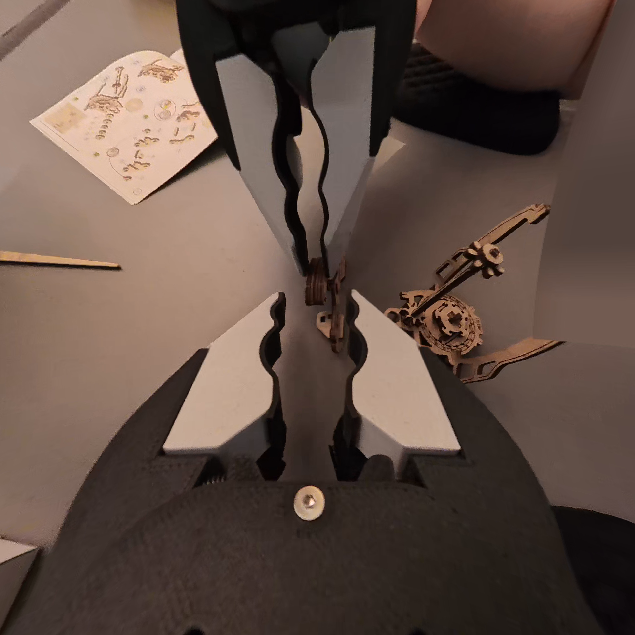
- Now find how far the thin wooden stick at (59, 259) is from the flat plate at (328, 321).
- Roughly 184 millimetres
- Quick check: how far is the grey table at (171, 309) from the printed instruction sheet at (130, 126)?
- Roughly 181 millimetres
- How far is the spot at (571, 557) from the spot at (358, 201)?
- Roughly 191 millimetres
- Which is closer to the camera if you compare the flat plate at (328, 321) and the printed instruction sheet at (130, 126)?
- The flat plate
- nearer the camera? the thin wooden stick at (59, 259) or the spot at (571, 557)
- The spot at (571, 557)
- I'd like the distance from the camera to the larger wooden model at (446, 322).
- Roughly 160 millimetres
